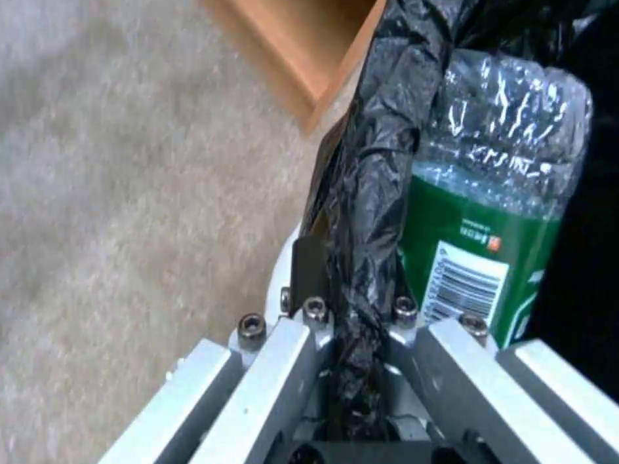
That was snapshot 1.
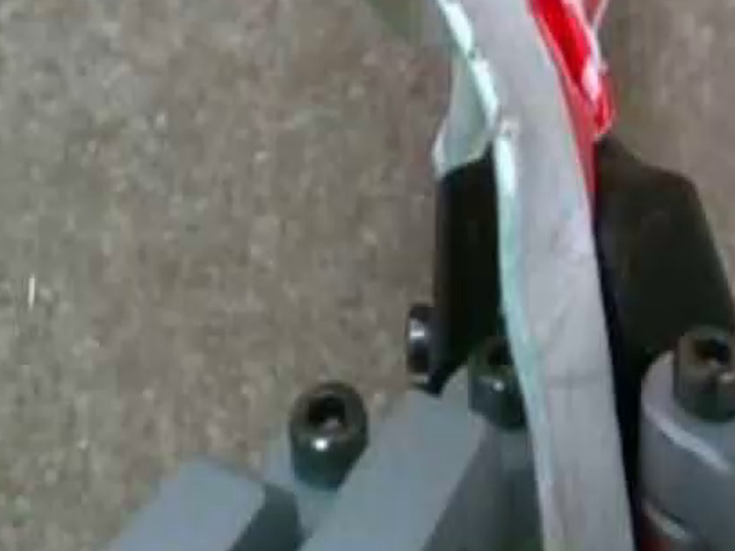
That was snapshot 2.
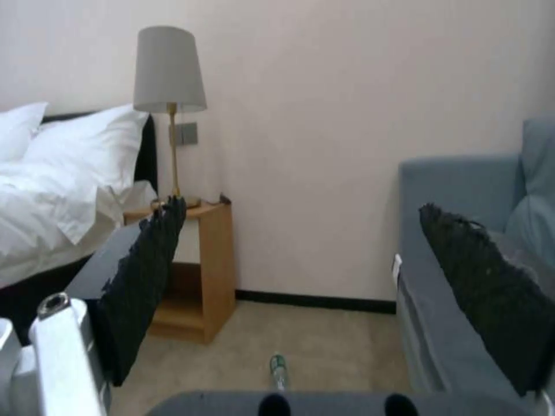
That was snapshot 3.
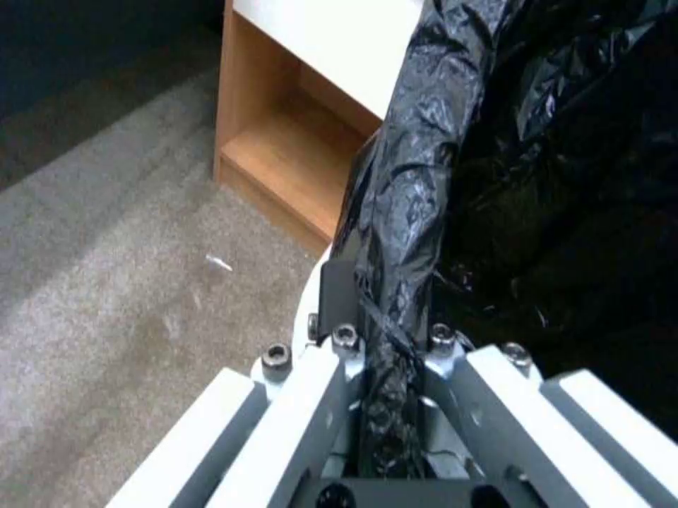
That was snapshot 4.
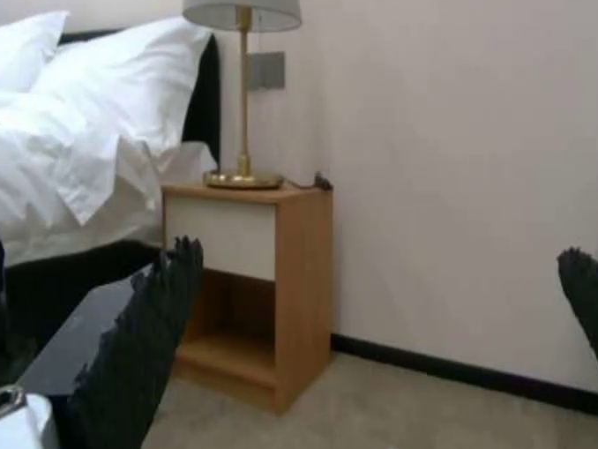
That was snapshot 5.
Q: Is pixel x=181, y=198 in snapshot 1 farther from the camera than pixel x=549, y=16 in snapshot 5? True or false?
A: false
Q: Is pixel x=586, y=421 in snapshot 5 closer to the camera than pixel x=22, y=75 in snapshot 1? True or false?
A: false
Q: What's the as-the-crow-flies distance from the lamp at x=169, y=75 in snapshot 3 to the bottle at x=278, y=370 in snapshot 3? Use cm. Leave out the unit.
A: 98
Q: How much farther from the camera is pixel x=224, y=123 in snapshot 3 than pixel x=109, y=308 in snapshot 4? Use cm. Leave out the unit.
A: 101
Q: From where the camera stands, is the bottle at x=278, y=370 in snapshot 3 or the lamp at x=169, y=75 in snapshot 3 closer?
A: bottle
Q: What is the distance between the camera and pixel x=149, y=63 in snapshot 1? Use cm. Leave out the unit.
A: 47
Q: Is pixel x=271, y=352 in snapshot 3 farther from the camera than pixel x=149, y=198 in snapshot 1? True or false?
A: true
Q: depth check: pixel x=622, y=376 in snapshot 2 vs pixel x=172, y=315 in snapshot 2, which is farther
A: pixel x=172, y=315 in snapshot 2
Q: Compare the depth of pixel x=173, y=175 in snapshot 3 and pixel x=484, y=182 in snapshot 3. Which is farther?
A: pixel x=173, y=175 in snapshot 3
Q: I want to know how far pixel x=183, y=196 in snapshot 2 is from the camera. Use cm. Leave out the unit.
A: 16
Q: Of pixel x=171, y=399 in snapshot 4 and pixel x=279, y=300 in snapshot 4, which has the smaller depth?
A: pixel x=171, y=399 in snapshot 4
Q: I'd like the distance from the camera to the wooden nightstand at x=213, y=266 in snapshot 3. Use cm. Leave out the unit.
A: 128
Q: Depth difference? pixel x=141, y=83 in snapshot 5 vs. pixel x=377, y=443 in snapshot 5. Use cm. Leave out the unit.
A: 41
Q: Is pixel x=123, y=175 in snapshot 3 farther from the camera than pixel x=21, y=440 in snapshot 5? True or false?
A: true
